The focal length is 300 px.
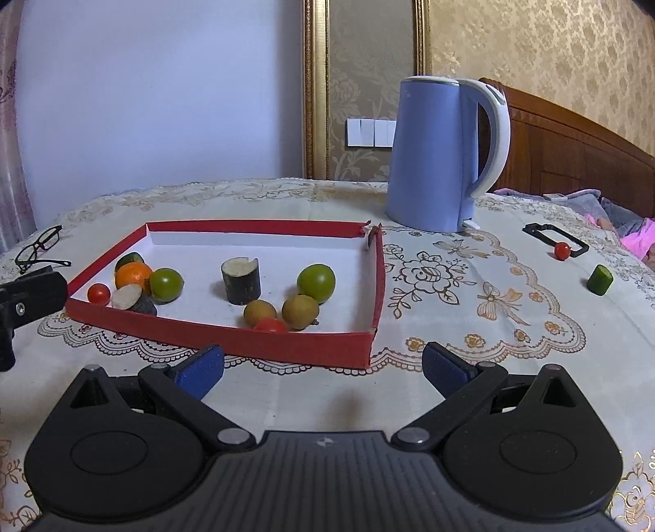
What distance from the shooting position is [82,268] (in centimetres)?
34.4

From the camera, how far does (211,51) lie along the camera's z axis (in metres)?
0.765

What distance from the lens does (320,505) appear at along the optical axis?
0.038 m

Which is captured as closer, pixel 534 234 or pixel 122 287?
pixel 122 287

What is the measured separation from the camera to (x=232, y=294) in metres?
0.272

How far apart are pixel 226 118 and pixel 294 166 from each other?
0.286 m

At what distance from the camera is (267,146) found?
95.4 centimetres

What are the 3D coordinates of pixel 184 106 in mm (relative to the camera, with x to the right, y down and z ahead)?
(-461, -554, 840)

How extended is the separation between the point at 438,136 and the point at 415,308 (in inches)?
9.98

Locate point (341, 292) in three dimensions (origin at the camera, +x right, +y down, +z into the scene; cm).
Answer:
(1.8, 1.9, 29.4)

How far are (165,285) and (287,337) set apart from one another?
145 mm

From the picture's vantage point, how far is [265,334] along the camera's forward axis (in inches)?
7.86

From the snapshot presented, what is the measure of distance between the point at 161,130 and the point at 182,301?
0.880 meters

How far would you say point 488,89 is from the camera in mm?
304

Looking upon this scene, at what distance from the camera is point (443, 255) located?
364 mm

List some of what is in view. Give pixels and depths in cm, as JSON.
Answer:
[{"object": "cherry tomato", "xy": [562, 250], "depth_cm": 35.0}, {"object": "red tray", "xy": [221, 337], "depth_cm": 20.8}, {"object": "kettle", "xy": [438, 156], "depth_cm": 38.4}]

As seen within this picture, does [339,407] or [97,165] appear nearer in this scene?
[339,407]

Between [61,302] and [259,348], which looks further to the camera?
[259,348]
